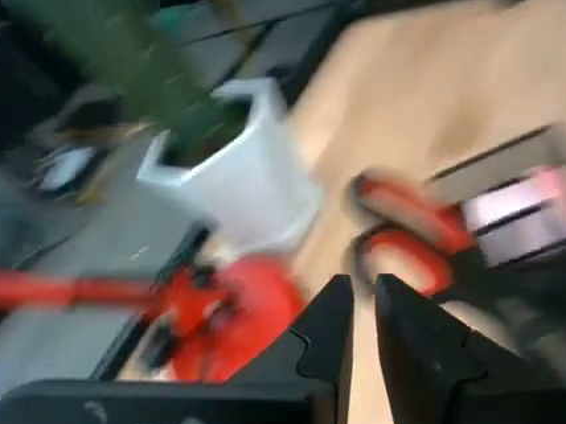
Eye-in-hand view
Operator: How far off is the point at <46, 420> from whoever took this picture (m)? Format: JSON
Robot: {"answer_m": 0.038}
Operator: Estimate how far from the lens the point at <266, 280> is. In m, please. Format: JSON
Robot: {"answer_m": 0.409}
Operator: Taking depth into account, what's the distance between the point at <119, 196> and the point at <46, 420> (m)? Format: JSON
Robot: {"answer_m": 2.894}
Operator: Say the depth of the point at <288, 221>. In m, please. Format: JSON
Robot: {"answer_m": 0.438}
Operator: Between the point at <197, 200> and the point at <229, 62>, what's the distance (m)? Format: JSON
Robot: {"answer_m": 3.031}
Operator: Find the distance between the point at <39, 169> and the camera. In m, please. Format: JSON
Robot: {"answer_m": 3.109}
